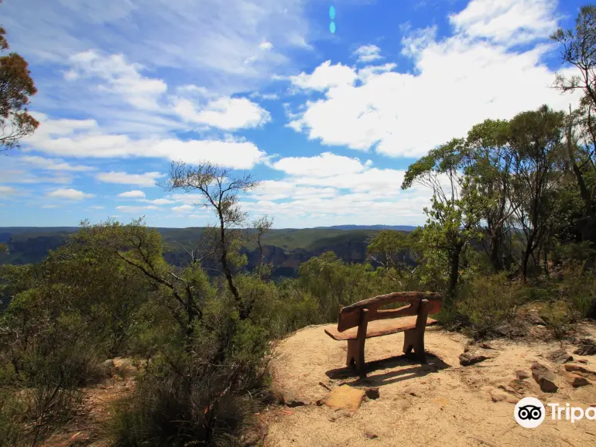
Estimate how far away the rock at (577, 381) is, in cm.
376.6
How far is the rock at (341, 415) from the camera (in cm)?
364.9
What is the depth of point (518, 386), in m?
3.91
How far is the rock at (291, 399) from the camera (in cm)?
399.6
